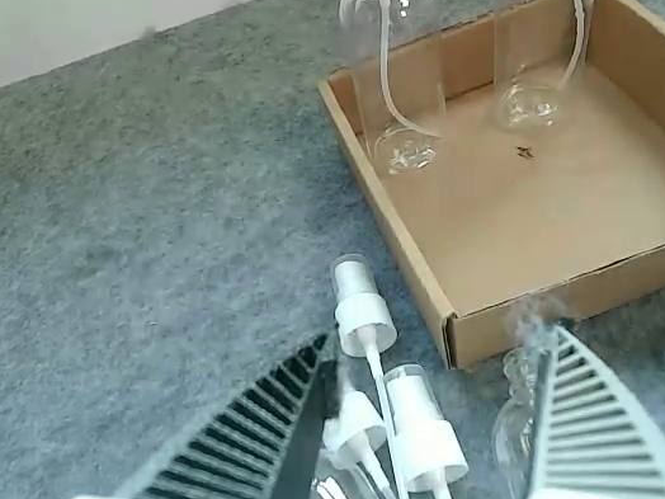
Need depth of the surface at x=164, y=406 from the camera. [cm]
It's 24.4 cm away.
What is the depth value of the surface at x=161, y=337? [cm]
Close to 26.6 cm.
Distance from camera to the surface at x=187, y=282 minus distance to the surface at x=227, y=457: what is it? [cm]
The gap is 18.7 cm.
